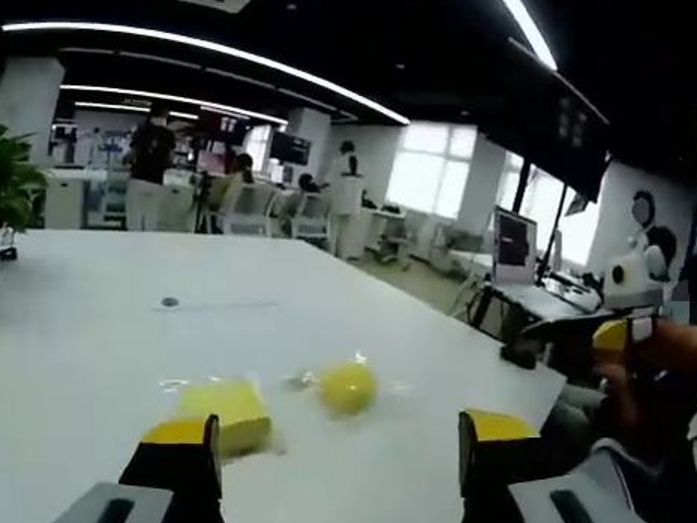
I want to know how far the square block seen at <225, 414> is from the round block seen at <347, 385>. Report lengths in inches. A rough figure will do. Reply in plain English. Answer: It's about 7 inches.
When you look at this photo, can you tell me which of the two, the square block seen at <225, 414> or the round block seen at <347, 385>, is positioned farther away from the camera that took it? Reply in plain English. Answer: The round block is further.
Check whether the width of the round block seen at <347, 385> is under 2 inches. Answer yes or no. Answer: no
